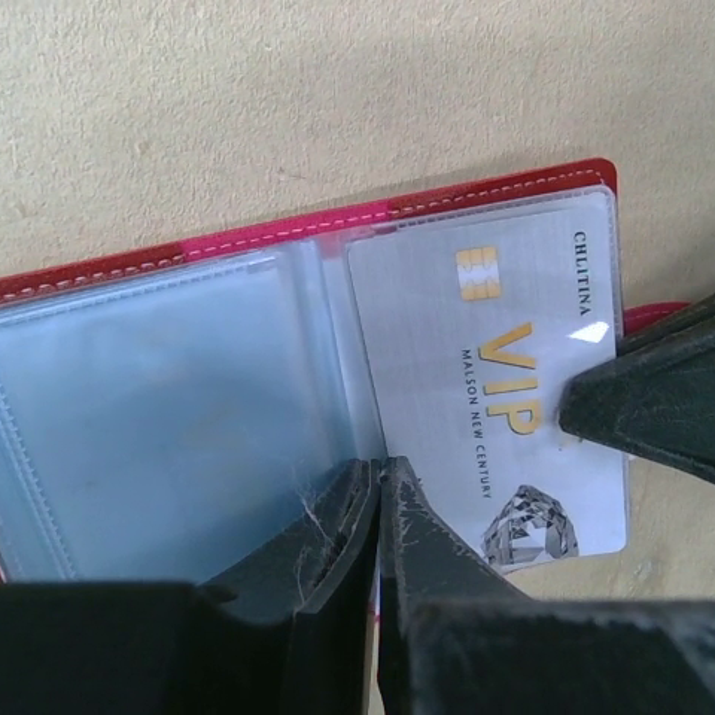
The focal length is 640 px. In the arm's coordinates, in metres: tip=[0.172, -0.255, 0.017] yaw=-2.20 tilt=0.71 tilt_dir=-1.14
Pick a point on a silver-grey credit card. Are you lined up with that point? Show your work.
Silver-grey credit card: pixel (484, 286)
Spot straight below the gripper: (368, 460)
Gap right in the picture ≈ 0.022 m
Gap up in the picture ≈ 0.042 m
Picture right, in the arm's axes = (cos(yaw), sin(yaw)) = (cos(-2.20), sin(-2.20)) = (-0.589, -0.808)
Picture up, in the arm's axes = (-sin(yaw), cos(yaw)) = (0.808, -0.589)
Move = gap right × picture right + gap up × picture up = 0.022 × (-0.589, -0.808) + 0.042 × (0.808, -0.589) = (0.021, -0.043) m
Target = tip + move = (0.172, -0.255) + (0.021, -0.043) = (0.193, -0.298) m
Distance to move = √(0.021² + (-0.043)²) = 0.048 m
Lined up (within 0.02 m)? 0.048 ≥ 0.02, so no
